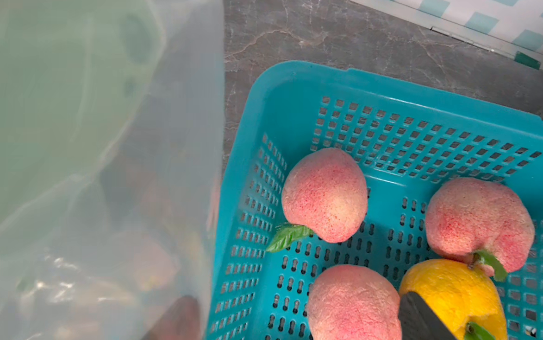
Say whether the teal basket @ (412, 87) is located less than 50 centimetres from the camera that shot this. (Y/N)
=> Y.
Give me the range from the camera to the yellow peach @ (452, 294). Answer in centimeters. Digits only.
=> 22.0
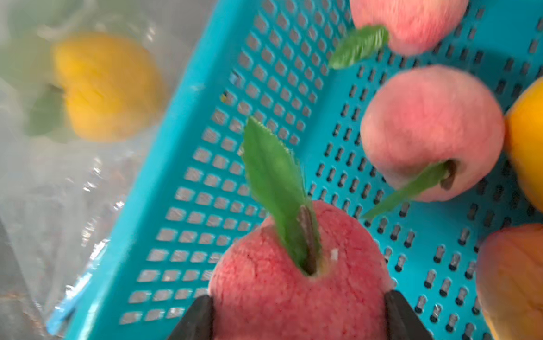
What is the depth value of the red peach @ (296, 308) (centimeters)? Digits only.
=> 8.4
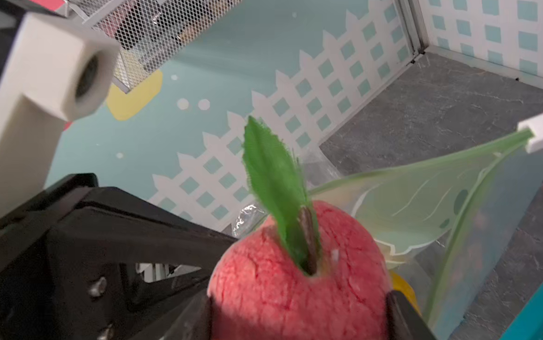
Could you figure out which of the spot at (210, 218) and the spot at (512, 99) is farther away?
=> spot at (210, 218)
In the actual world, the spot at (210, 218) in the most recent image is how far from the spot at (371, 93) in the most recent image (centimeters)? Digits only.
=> 45.7
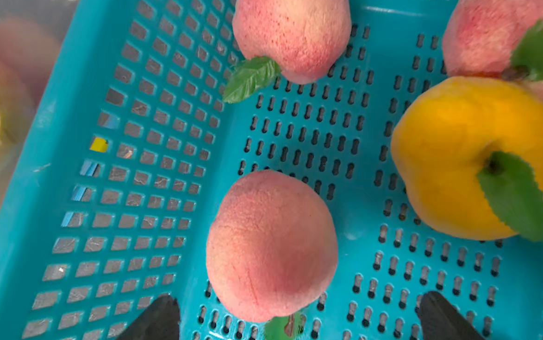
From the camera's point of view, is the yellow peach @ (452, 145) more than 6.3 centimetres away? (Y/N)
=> Y.
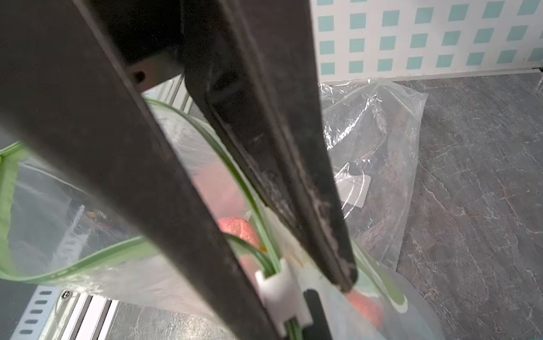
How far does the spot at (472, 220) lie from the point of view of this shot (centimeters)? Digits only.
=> 40.0
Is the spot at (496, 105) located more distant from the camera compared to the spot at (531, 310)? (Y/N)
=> Y.
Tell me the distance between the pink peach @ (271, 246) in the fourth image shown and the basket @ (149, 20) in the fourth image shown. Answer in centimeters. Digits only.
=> 11.8
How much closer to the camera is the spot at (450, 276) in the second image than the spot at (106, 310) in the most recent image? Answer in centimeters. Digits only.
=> 25.0
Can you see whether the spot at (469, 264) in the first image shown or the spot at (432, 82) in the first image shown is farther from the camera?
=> spot at (432, 82) in the first image shown
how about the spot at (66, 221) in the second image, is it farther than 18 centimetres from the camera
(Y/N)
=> Y.
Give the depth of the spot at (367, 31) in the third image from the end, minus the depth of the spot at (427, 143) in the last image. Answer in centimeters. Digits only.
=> 14.2
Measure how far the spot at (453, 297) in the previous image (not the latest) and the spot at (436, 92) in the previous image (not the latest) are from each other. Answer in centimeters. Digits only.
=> 11.2
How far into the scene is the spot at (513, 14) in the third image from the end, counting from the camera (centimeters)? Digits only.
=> 43.3
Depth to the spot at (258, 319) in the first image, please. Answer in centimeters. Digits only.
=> 28.1
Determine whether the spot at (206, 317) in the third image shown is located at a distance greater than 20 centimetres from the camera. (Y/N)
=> N.
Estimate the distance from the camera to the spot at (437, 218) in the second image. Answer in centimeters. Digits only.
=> 19.3
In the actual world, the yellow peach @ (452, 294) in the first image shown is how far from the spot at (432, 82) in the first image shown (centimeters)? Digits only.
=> 21.1
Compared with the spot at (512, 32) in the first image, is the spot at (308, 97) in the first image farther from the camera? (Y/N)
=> N.
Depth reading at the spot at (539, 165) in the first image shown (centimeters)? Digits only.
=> 22.3
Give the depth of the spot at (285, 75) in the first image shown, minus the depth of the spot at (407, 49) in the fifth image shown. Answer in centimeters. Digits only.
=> -37.0
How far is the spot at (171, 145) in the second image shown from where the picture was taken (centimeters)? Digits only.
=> 15.7
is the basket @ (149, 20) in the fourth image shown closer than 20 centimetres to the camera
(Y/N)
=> Y.
